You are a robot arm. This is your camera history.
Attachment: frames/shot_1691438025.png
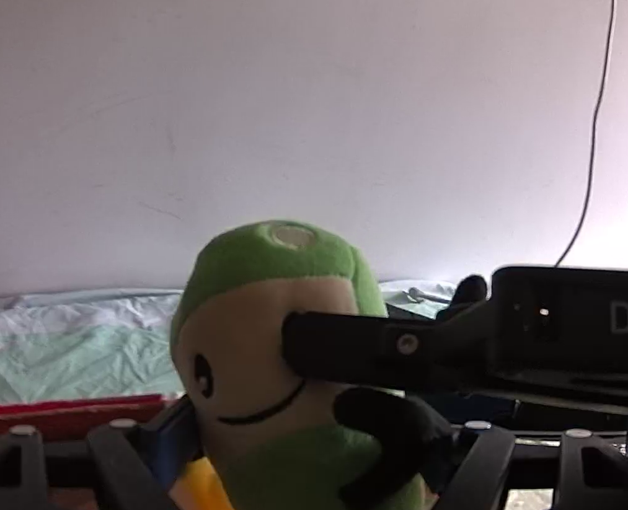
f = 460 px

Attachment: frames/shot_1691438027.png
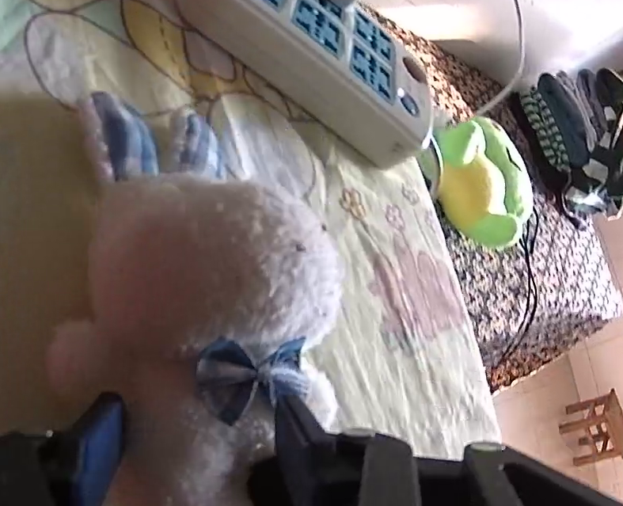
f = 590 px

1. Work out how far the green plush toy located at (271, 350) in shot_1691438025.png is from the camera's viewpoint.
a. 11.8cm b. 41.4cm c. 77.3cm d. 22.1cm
a.
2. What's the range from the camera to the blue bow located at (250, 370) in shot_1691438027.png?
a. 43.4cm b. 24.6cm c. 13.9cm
c.
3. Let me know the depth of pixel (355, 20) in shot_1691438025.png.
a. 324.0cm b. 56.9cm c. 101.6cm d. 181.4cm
b.
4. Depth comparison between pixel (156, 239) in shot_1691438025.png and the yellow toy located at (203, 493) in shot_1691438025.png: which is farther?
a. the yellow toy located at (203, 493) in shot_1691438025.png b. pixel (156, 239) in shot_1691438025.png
b.
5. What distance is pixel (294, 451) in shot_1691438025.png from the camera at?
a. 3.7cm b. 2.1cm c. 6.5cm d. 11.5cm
d.
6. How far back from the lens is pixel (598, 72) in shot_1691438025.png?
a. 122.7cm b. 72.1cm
b.
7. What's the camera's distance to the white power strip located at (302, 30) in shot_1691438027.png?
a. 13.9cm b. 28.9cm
b.
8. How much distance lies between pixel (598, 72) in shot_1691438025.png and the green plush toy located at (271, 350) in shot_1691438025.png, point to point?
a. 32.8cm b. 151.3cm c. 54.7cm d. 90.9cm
d.
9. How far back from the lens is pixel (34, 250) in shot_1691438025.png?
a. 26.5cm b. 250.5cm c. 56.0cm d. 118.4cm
c.
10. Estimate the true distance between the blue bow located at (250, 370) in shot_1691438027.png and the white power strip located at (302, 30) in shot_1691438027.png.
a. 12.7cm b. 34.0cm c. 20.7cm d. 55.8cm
c.
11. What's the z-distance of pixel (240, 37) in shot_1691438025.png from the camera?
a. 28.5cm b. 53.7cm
b.
